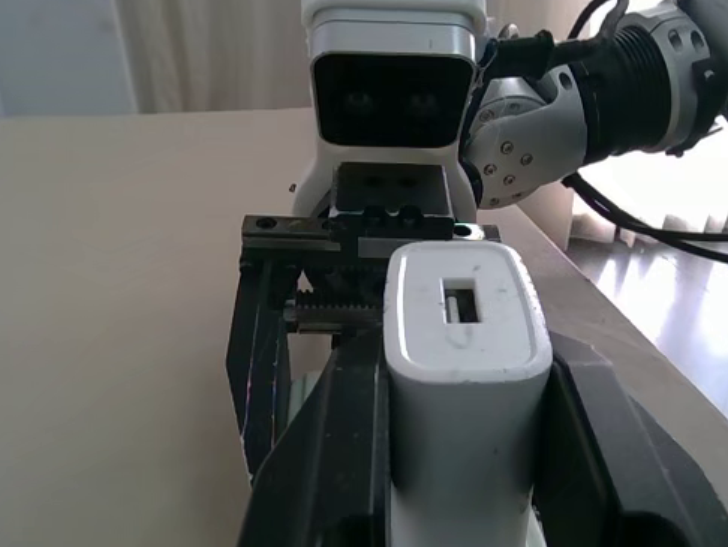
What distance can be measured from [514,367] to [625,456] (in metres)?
0.017

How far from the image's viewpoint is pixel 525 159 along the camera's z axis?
28.6 cm

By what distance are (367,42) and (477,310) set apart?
8.4 centimetres

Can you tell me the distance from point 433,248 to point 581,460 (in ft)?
0.153

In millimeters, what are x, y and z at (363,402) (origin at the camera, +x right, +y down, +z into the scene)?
(0, 16, 72)

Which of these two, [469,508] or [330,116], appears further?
[330,116]

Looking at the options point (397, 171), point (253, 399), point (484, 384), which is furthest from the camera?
point (397, 171)

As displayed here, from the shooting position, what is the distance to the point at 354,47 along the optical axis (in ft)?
0.473

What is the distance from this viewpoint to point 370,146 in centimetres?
18.7

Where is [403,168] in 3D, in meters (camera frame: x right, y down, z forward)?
(0.013, -0.034, 0.192)

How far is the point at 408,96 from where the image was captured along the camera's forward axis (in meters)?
0.162

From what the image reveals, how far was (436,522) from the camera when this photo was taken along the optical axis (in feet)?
0.288

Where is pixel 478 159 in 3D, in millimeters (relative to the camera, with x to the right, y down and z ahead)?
(55, -54, 282)

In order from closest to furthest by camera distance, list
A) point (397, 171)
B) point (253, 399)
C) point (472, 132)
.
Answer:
point (253, 399) < point (397, 171) < point (472, 132)

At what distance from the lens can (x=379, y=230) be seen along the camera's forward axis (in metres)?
0.176

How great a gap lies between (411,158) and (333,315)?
0.185 ft

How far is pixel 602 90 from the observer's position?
0.268 m

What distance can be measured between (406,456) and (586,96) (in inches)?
9.29

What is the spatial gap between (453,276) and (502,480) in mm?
32

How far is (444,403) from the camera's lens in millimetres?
76

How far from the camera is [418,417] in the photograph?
78 mm

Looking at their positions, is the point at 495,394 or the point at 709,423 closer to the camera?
the point at 495,394
